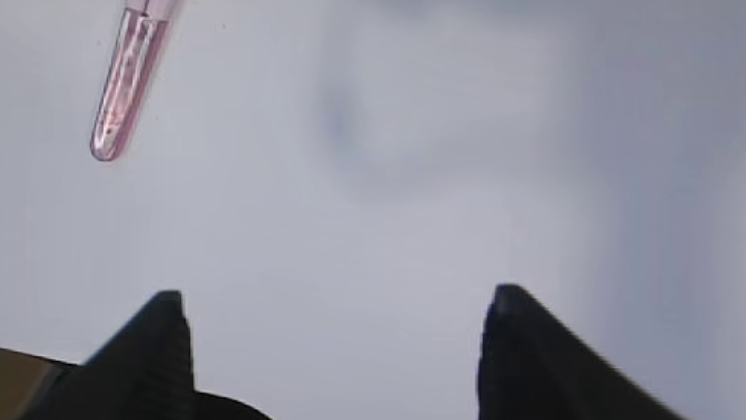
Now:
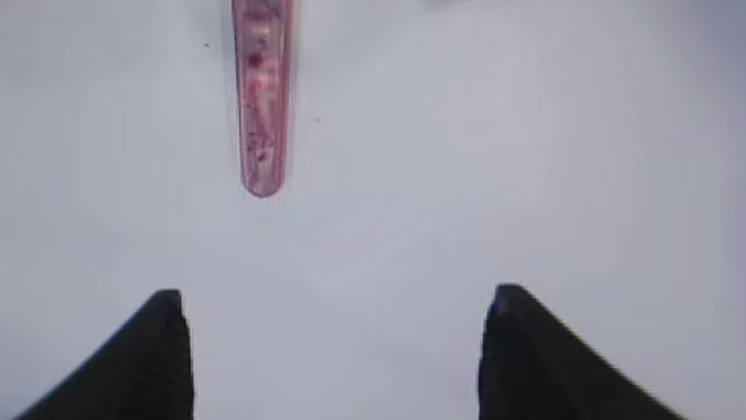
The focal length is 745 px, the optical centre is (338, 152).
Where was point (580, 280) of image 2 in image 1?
[301, 290]
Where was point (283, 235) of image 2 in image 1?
[108, 195]
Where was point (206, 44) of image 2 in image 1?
[98, 42]
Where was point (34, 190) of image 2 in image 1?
out of view
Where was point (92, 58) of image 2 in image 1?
[18, 27]
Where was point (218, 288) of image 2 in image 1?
[48, 223]
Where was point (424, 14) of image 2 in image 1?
[245, 68]
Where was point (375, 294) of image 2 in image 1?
[158, 260]
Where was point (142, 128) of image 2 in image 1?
[35, 87]
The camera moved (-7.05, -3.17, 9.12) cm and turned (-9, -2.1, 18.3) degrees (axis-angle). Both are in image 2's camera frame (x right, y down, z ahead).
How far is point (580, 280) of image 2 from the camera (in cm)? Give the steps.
Same point in image 1: (301, 290)
Lens distortion: small
With the camera's turn undone = (301, 290) rotated by (9, 2.1, -18.3) degrees = (354, 174)
Shift in x = 354 - 580 = -226 px
Pixels from centre = 354 - 338 = 16 px
Depth = (focal length × move right - pixels from centre × move ahead) / shift = (745 × (-7.05) - 16 × 9.12) / (-226) = (-5252.25 - 145.92) / (-226) = -5398.17 / (-226) = 23.9 cm
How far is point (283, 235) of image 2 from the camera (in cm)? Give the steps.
Same point in image 1: (108, 195)
Lens distortion: small
With the camera's turn undone = (108, 195) rotated by (9, 2.1, -18.3) degrees = (144, 145)
Shift in x = 144 - 283 = -139 px
Pixels from centre = 144 - 338 = -194 px
Depth = (focal length × move right - pixels from centre × move ahead) / shift = (745 × (-7.05) - (-194) × 9.12) / (-139) = (-5252.25 - (-1769.28)) / (-139) = -3482.97 / (-139) = 25.1 cm
